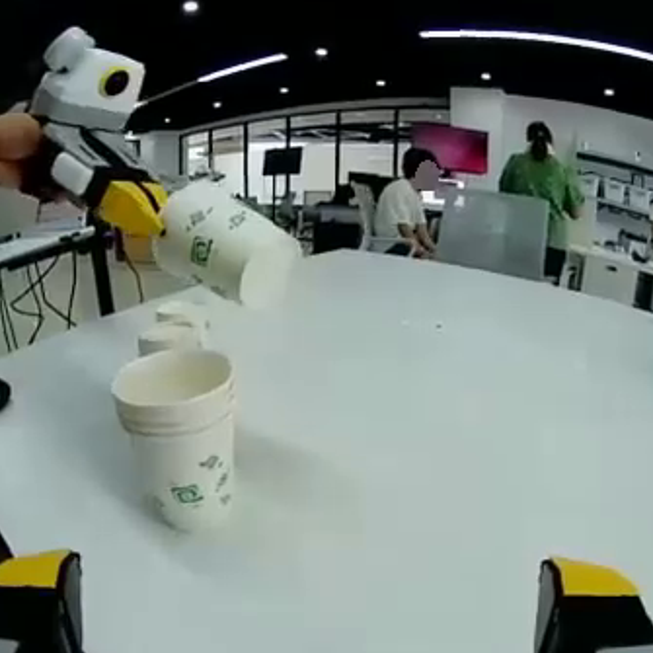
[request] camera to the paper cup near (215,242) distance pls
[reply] 0.229 m, roughly.
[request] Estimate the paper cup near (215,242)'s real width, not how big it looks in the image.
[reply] About 0.053 m, judging by the image.
